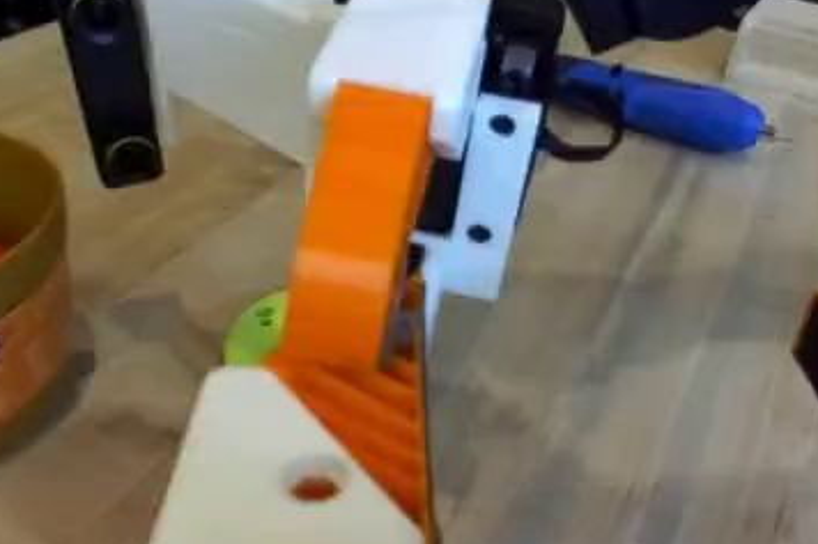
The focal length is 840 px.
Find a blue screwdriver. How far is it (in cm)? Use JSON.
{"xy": [688, 113], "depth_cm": 64.5}
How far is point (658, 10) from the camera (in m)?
0.31
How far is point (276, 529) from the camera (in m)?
0.10
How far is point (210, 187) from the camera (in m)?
0.54
